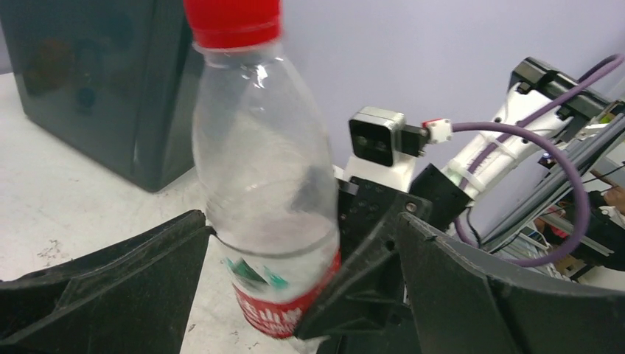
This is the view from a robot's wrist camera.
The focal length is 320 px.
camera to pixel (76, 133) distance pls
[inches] 18.8
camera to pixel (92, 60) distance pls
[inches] 15.3
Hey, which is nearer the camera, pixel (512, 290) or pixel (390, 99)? pixel (512, 290)
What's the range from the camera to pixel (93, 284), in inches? 2.8
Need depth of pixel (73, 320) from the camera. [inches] 2.6
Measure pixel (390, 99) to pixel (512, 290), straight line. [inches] 28.3
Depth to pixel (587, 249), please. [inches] 45.7
